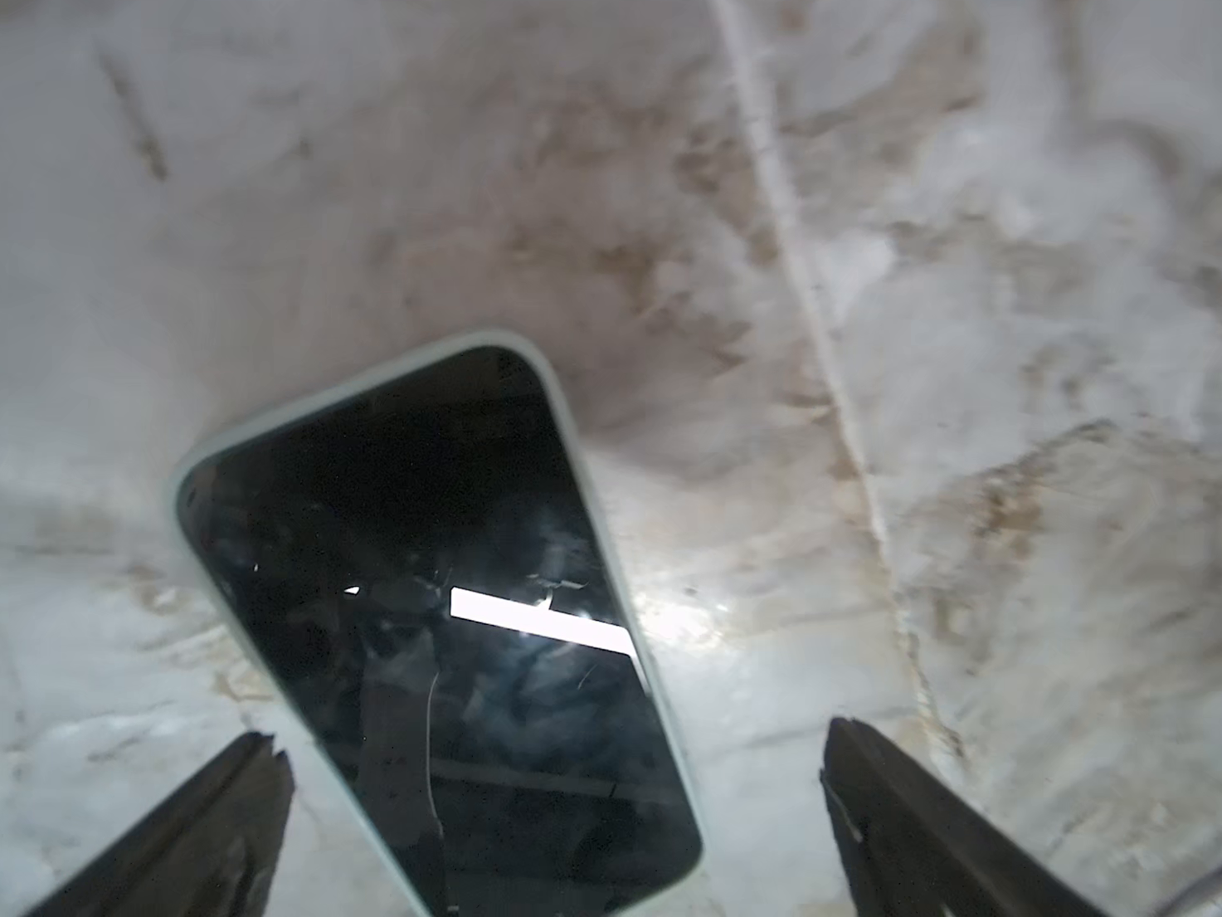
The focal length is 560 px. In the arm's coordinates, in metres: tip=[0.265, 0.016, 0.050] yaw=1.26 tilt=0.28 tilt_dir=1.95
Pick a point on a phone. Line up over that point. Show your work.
Phone: at (391, 524)
Where the gripper would land: (526, 638)
Gap right in the image ≈ -0.027 m
Gap up in the image ≈ 0.028 m
Image right, in the arm's axes = (cos(yaw), sin(yaw)) = (cos(1.26), sin(1.26)) = (0.306, 0.952)
Image up, in the arm's axes = (-sin(yaw), cos(yaw)) = (-0.952, 0.306)
Move = gap right × image right + gap up × image up = -0.027 × (0.306, 0.952) + 0.028 × (-0.952, 0.306) = (-0.035, -0.017) m
Target = tip + move = (0.265, 0.016) + (-0.035, -0.017) = (0.230, -0.001) m
Length of the move = √((-0.035)² + (-0.017)²) = 0.039 m
Lined up before the move (within 0.02 m)? 0.039 ≥ 0.02, so no
